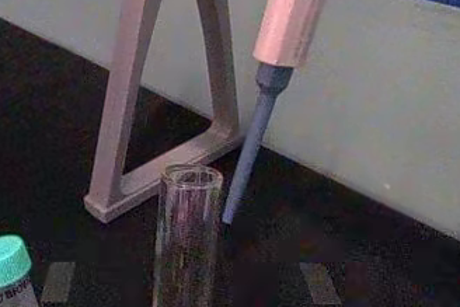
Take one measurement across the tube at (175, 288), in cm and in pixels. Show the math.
Physical size ≈ 1.7 cm
Edge pixels: (153, 287), (211, 292)
Size in the image = √((211 - 153)² + (292 - 287)²) = 58 px
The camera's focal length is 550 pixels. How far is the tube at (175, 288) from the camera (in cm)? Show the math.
Distance = focal length · physical size / size in the image = 550 · 1.7 / 58 = 16.1 cm
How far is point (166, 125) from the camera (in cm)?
53.9
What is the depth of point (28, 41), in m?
0.715
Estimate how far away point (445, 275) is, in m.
0.372
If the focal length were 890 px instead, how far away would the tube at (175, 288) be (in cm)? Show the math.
Distance = focal length · physical size / size in the image = 890 · 1.7 / 58 = 26.1 cm
